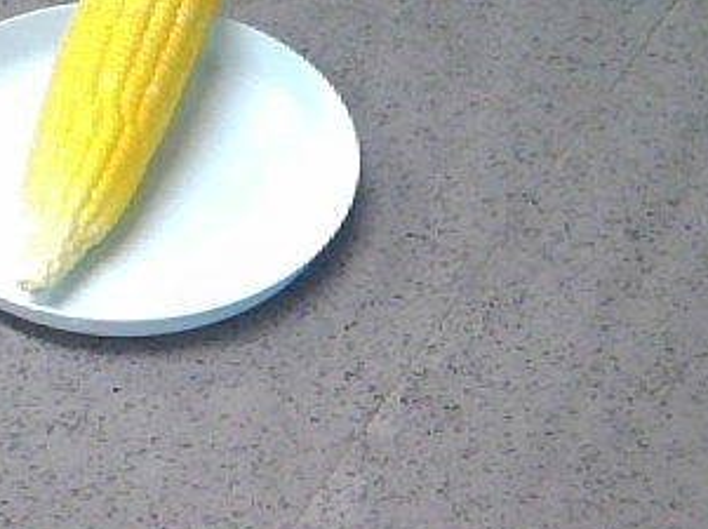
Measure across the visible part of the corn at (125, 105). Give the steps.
Real span ≈ 4.6 cm
Edge pixels: (52, 75), (167, 123)
Span in the image = √((167 - 52)² + (123 - 75)²) = 125 px
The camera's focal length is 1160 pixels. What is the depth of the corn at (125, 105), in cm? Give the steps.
Distance from the camera = focal length · real span / span in the image = 1160 · 4.6 / 125 = 42.7 cm
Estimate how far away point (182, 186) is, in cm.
46.6
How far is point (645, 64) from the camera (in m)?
0.534
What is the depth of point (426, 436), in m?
0.402
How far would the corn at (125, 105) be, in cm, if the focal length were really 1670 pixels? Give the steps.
Distance from the camera = focal length · real span / span in the image = 1670 · 4.6 / 125 = 61.5 cm
